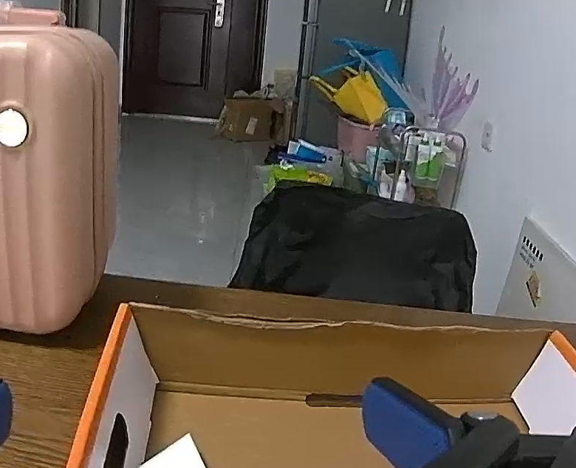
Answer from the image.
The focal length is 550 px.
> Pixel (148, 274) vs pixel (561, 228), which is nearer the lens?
pixel (561, 228)
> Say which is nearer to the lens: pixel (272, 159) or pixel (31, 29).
pixel (31, 29)
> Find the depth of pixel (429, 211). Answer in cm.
116.3
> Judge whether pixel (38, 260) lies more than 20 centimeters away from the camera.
yep
